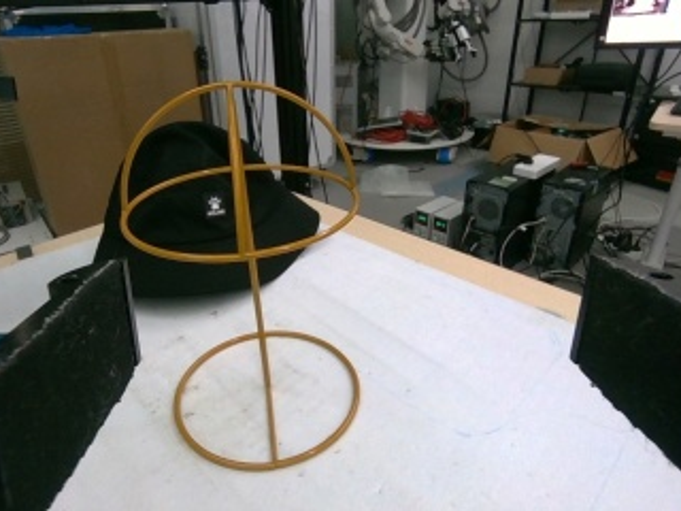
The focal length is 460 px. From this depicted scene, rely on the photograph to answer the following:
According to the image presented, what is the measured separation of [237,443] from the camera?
350mm

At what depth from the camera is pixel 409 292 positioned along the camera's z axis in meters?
0.54

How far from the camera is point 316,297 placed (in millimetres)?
530

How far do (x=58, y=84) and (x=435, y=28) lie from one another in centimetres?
246.4

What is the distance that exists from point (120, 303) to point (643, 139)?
9.895 feet

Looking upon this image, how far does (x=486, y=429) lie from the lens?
36.7 centimetres

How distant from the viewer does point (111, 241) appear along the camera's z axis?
1.725ft

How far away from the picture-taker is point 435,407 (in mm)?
387

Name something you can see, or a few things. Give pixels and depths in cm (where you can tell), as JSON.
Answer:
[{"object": "hat", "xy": [181, 273], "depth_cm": 50.2}, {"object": "stand", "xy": [252, 265]}]

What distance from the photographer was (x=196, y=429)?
36.3 centimetres

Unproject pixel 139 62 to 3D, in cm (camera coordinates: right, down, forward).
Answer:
(-77.6, -74.4, 171.9)

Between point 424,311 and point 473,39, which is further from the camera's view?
point 473,39

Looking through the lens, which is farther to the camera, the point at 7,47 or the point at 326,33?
the point at 326,33

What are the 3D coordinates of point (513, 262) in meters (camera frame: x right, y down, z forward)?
(0.669, 0.029, 1.854)

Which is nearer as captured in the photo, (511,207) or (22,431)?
(22,431)

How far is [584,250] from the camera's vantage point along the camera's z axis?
1882 millimetres

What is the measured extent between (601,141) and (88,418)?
9.110 ft

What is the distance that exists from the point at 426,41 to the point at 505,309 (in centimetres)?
307.9
